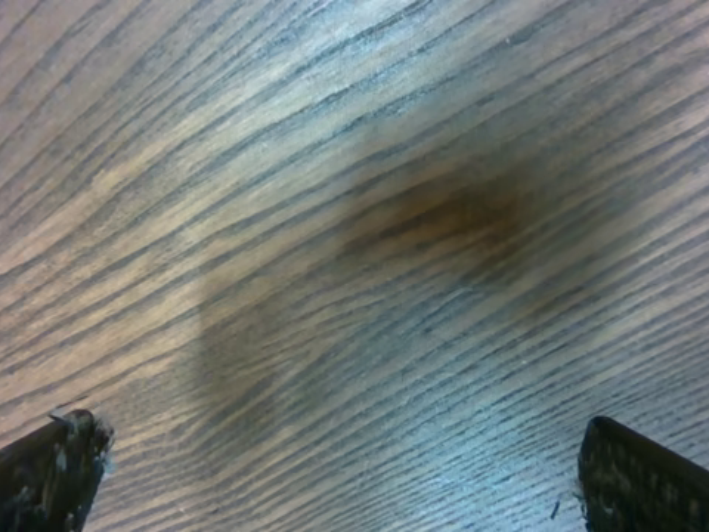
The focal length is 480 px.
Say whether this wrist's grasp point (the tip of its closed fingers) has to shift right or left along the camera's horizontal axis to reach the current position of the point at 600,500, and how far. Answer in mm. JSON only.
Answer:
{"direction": "right", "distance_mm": 47}

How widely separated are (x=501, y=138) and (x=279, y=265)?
66mm

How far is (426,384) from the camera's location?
0.135 metres

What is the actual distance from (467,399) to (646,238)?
0.062 metres

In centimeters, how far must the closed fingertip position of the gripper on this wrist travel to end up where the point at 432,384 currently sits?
4.6

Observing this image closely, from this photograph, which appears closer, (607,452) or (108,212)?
(607,452)

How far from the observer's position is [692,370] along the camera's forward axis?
0.407 feet

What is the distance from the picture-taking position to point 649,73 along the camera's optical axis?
0.109 meters

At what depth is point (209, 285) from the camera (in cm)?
13.7

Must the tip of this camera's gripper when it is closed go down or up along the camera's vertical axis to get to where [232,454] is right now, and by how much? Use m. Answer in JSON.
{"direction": "down", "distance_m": 0.025}

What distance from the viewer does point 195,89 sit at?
12.3cm

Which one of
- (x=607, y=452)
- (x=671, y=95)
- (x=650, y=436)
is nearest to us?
(x=607, y=452)

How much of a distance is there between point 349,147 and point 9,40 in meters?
0.097

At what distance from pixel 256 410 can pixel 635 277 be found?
11.1cm

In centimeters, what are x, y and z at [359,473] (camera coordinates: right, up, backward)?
(0.2, -6.3, -14.5)

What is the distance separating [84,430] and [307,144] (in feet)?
0.264

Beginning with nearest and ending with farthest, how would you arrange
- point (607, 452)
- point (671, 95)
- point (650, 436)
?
point (607, 452) < point (671, 95) < point (650, 436)

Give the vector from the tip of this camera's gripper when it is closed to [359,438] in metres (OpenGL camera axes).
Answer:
(0.003, -0.017, -0.047)

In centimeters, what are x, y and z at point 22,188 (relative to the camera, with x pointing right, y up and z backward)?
(-9.6, 2.3, -13.7)

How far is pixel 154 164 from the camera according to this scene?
0.426ft

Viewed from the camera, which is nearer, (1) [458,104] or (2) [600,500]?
(2) [600,500]

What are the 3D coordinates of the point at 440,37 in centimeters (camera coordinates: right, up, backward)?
(2.0, 5.4, -11.3)

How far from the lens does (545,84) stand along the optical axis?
0.112 meters

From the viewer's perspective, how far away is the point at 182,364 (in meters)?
0.144

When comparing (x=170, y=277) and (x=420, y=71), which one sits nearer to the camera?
(x=420, y=71)

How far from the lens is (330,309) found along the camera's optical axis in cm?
13.3

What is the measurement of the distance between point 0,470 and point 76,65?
4.07 inches
